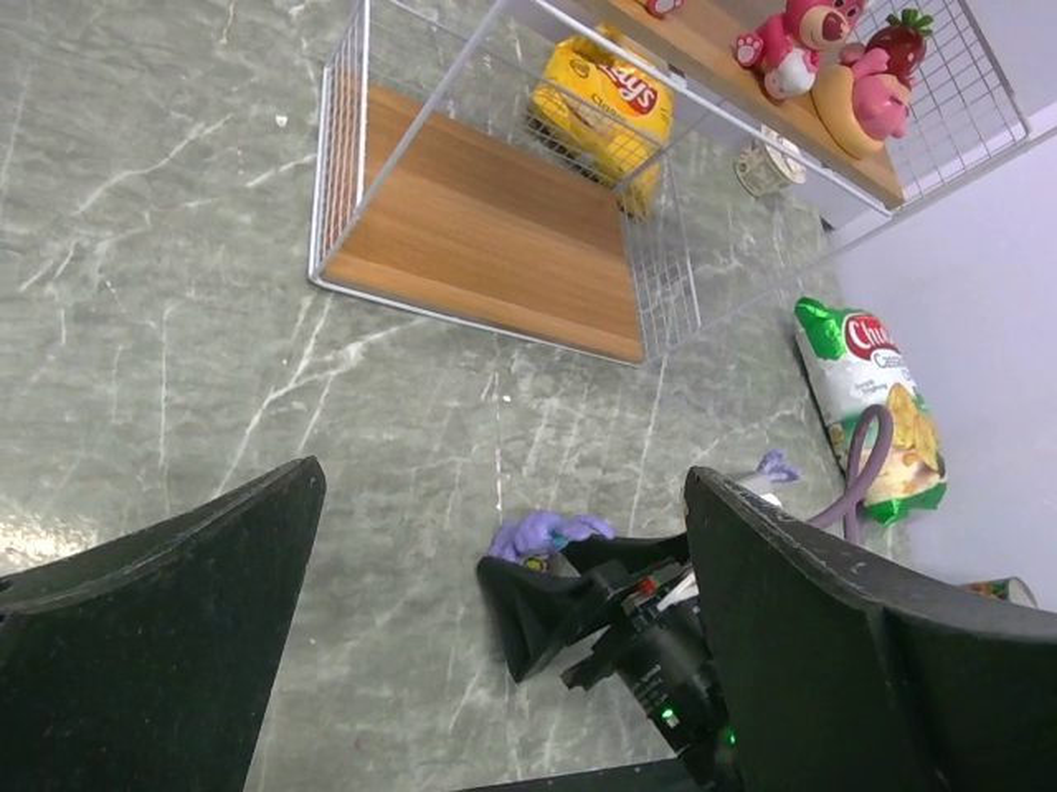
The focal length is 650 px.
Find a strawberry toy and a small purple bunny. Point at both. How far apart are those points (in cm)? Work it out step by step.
Strawberry toy: pixel (900, 40), depth ≈ 35.3 cm
Small purple bunny: pixel (540, 535), depth ≈ 40.2 cm
Difference in the image plane ≈ 34.5 cm
Depth difference = 40.2 − 35.3 = 4.9 cm
Distance = √(difference in the image plane² + depth difference²) = √(34.5² + 4.9²) = 34.8 cm
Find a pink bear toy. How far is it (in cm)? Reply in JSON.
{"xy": [783, 48], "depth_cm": 31.8}
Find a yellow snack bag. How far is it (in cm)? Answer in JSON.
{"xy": [615, 86], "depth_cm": 69.4}
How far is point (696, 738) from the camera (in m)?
0.324
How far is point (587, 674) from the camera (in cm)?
36.2
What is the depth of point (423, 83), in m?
0.562
